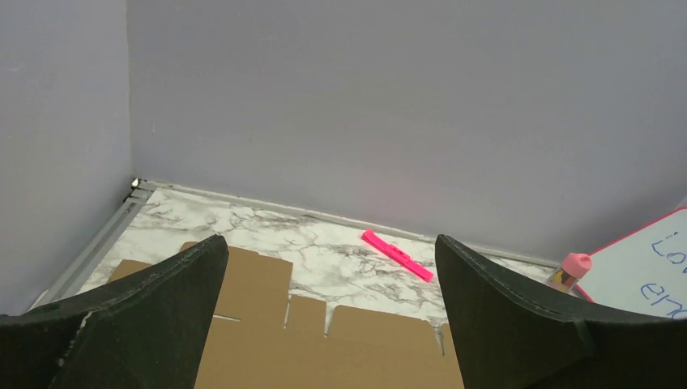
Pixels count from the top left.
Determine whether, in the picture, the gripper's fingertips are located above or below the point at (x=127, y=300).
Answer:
above
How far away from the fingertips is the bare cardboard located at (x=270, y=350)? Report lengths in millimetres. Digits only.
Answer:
364
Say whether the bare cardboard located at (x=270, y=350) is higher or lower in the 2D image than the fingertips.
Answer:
lower
